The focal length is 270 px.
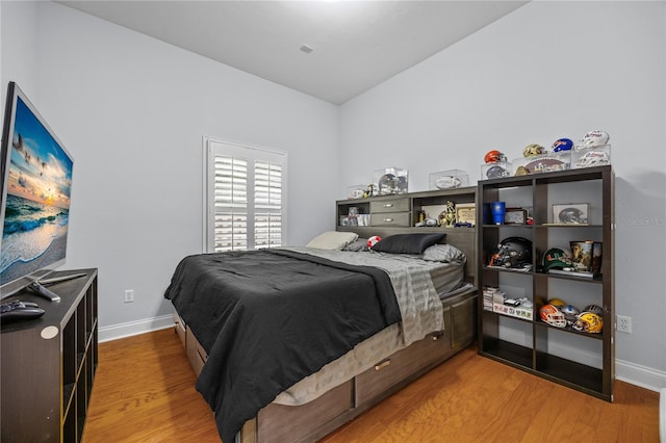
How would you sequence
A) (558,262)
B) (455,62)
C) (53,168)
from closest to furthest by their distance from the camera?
(53,168) < (558,262) < (455,62)

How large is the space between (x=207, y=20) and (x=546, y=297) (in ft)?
13.1

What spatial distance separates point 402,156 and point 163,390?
3353 mm

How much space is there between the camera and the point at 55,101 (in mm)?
2465

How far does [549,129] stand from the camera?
2322 millimetres

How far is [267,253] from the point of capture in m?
2.97

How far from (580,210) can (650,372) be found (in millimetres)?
1161

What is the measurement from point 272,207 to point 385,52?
236 centimetres

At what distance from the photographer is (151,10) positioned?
2576 millimetres

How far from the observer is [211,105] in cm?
334

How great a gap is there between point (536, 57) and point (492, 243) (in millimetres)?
1677

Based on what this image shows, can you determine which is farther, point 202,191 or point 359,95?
point 359,95

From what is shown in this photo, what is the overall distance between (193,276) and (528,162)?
2814mm

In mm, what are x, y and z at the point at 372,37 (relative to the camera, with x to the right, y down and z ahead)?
(418, -1966, 2943)

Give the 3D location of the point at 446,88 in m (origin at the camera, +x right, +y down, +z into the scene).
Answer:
(1.29, -1.50, 3.11)

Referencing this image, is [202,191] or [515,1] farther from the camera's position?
[202,191]

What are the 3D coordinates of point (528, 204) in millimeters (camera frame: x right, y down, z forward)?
(1716, -151, 2418)

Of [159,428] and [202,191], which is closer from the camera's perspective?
[159,428]

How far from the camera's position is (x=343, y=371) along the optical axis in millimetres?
1445

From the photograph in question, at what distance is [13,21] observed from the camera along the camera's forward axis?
187cm

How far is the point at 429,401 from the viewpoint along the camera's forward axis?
1.74 meters

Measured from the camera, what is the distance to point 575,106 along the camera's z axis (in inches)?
86.4

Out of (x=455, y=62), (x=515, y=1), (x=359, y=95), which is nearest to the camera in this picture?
(x=515, y=1)
